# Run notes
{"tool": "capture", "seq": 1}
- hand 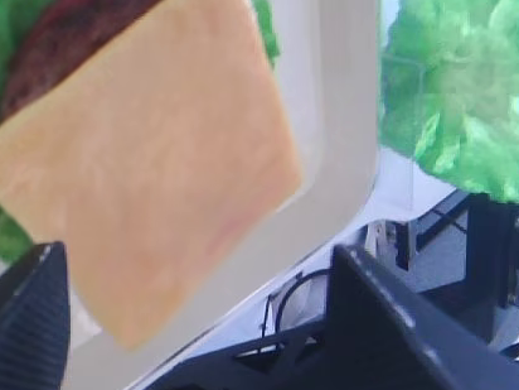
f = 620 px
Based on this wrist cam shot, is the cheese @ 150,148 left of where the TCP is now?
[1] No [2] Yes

2

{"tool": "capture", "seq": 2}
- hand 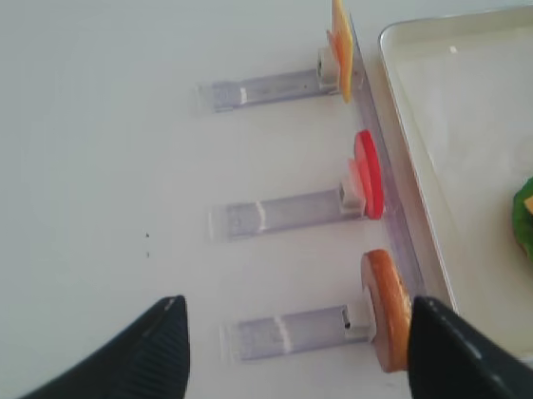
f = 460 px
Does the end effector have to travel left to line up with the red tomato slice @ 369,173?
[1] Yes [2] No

2

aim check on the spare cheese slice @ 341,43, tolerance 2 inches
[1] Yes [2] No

2

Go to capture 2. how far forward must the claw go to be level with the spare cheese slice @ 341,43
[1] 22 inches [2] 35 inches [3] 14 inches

3

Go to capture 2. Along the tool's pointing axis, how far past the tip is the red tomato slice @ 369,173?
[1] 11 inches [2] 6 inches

1

